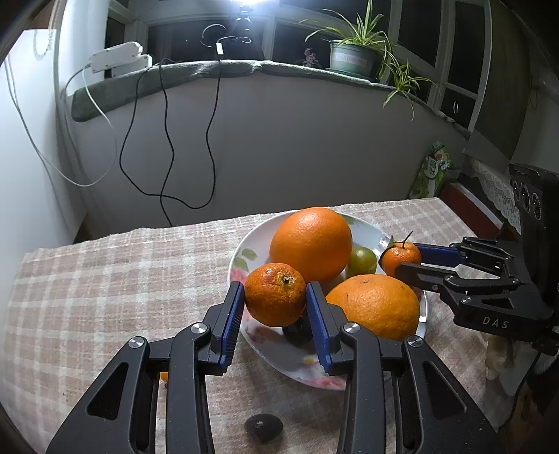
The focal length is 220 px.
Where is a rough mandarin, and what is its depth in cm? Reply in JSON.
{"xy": [275, 294], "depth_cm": 11.1}
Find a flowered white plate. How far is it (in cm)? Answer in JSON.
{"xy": [245, 244], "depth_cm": 18.6}
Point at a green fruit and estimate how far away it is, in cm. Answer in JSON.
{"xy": [362, 262], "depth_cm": 18.4}
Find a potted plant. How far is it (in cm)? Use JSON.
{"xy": [353, 58], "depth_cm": 42.6}
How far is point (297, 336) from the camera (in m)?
0.137
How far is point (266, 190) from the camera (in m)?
0.583
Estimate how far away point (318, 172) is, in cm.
59.9
